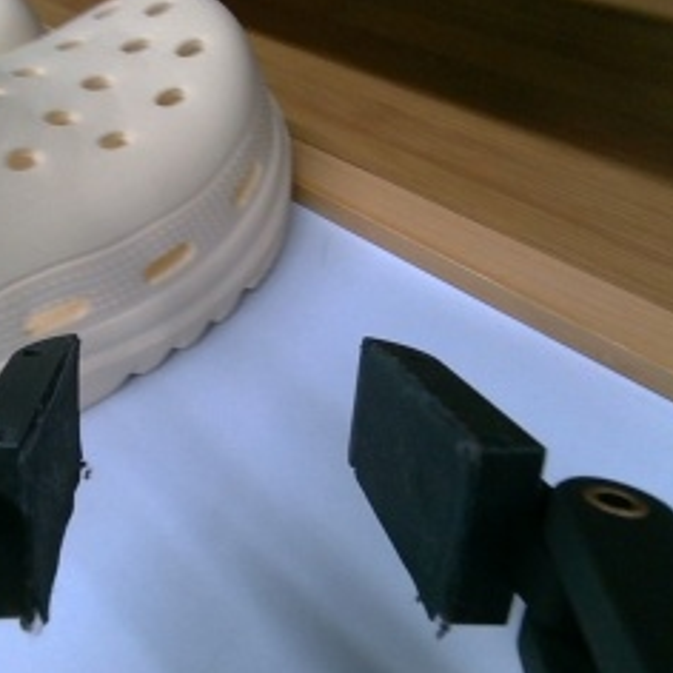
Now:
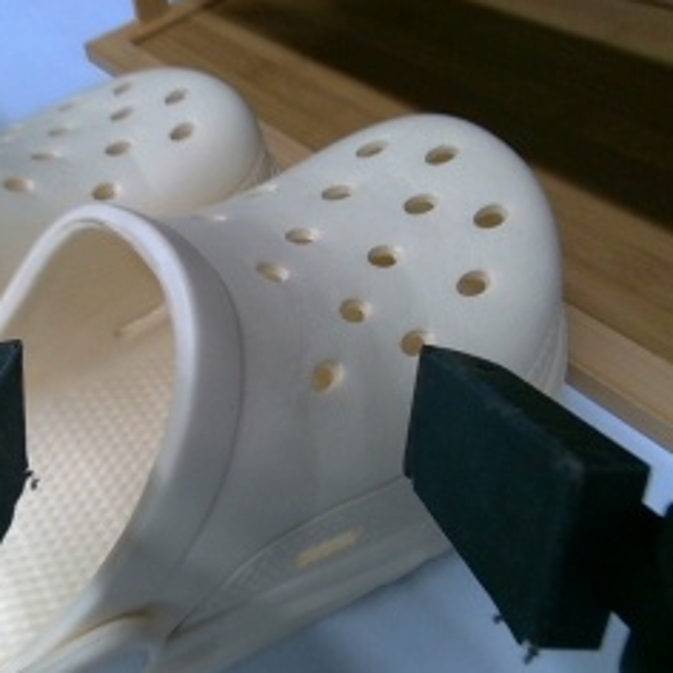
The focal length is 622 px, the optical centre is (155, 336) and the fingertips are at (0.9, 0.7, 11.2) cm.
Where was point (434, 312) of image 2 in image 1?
[134, 119]
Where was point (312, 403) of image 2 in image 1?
[7, 178]
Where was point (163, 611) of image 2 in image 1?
out of view
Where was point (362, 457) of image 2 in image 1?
[64, 228]
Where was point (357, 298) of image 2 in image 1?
[65, 110]
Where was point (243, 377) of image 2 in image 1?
out of view
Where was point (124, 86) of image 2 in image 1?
out of view
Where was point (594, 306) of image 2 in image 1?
[331, 146]
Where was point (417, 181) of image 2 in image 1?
[135, 29]
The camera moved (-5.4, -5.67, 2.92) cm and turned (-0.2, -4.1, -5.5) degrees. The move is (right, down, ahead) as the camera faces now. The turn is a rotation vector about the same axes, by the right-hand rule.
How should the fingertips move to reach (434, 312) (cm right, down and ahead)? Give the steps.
Same point in image 1: (134, 119)
Lens distortion: small
Without the rotation = (134, 119) rotated by (0.2, 4.1, 5.5) degrees = (200, 117)
Disparity in x = 200 - 434 = -234 px
Pixels from centre = 200 - 155 = 45 px
Depth = (focal length * move right - pixels from centre * move ahead) / disparity = (622 * (-5.4) - 45 * 2.92) / (-234) = (-3358.8 - 131.4) / (-234) = -3490.2 / (-234) = 14.9 cm
Right of the camera = (x - centre x) * depth / focal length = (434 - 155) * 14.9 / 622 = 6.7 cm
Down from the camera = (y - centre y) * depth / focal length = (312 - 336) * 14.9 / 622 = -0.6 cm
From the fingertips = (right, down, depth) - fingertips = (6.7, -0.6, 14.9) - (0.9, 0.7, 11.2) = (5.8, -1.3, 3.7) cm
Between the fingers? no
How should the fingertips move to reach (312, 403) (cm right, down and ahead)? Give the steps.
Same point in image 1: (7, 178)
Lens distortion: small
Without the rotation = (7, 178) rotated by (0.2, 4.1, 5.5) degrees = (69, 167)
Disparity in x = 69 - 312 = -243 px
Pixels from centre = 69 - 155 = -86 px
Depth = (focal length * move right - pixels from centre * move ahead) / disparity = (622 * (-5.4) - (-86) * 2.92) / (-243) = (-3358.8 - (-251.12)) / (-243) = -3107.68 / (-243) = 12.8 cm
Right of the camera = (x - centre x) * depth / focal length = (312 - 155) * 12.8 / 622 = 3.2 cm
Down from the camera = (y - centre y) * depth / focal length = (403 - 336) * 12.8 / 622 = 1.4 cm
From the fingertips = (right, down, depth) - fingertips = (3.2, 1.4, 12.8) - (0.9, 0.7, 11.2) = (2.3, 0.7, 1.6) cm
Between the fingers? maybe
